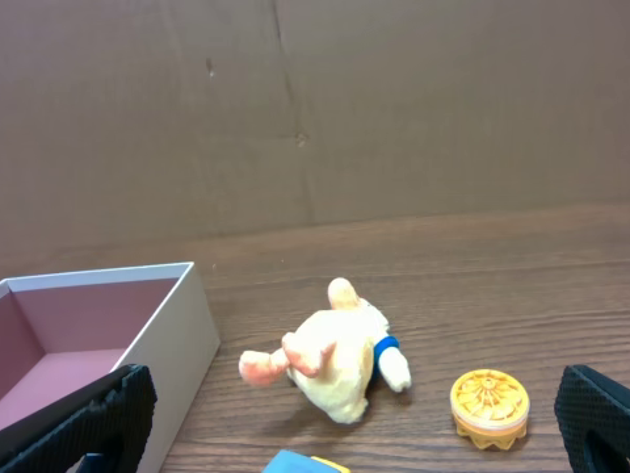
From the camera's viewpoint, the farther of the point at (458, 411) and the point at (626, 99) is the point at (626, 99).
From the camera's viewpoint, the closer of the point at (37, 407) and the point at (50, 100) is the point at (37, 407).
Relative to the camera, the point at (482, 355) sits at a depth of 351 millimetres.
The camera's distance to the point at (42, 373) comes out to 431 millimetres.
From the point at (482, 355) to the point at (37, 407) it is 388 millimetres.
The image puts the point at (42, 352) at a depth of 455 millimetres.
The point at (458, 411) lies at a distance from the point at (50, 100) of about 644 millimetres.
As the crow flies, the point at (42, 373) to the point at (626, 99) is 729 millimetres.
